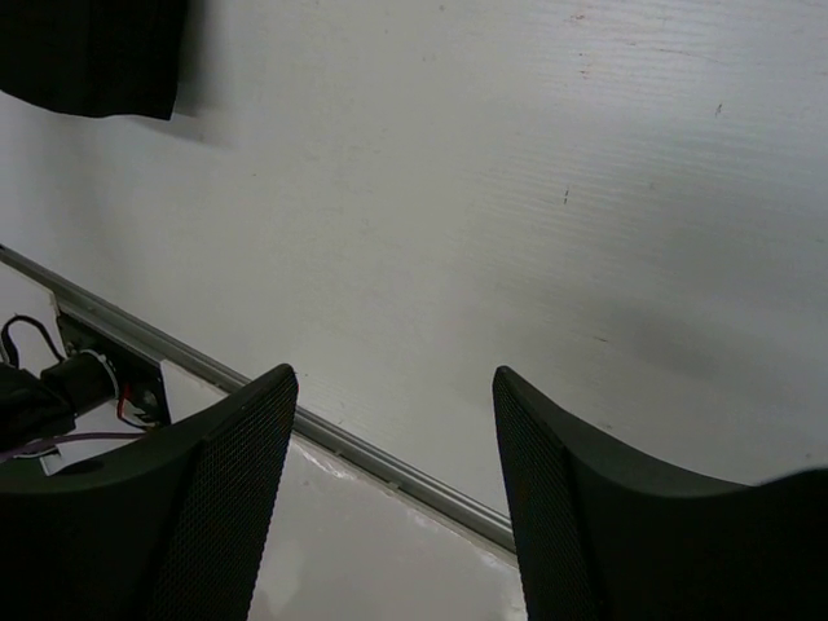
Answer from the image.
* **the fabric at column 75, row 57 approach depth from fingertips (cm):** 22.0
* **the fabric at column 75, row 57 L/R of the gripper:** left
